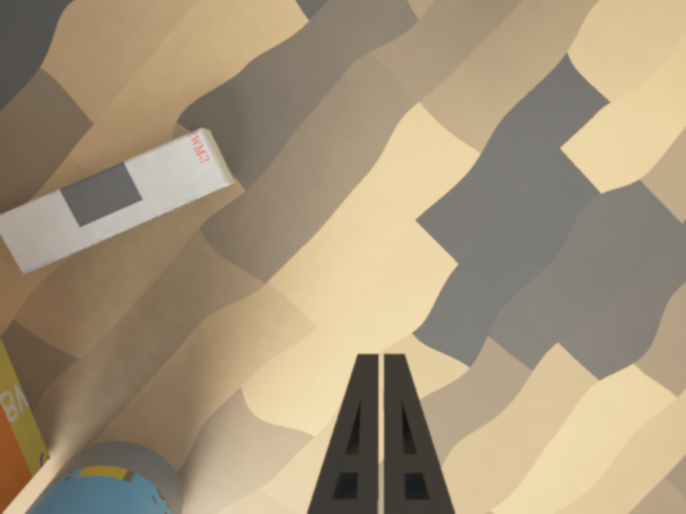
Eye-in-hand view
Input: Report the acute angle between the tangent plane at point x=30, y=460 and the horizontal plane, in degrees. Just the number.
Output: 90
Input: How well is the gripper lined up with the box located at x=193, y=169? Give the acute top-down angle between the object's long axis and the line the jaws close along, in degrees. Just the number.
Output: 24
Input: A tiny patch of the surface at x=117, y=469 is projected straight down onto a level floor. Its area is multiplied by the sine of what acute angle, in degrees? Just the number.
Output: 1
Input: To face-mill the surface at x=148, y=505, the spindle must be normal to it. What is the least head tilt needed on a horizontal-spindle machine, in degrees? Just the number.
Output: 0
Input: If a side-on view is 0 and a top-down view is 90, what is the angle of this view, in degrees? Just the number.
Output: 79
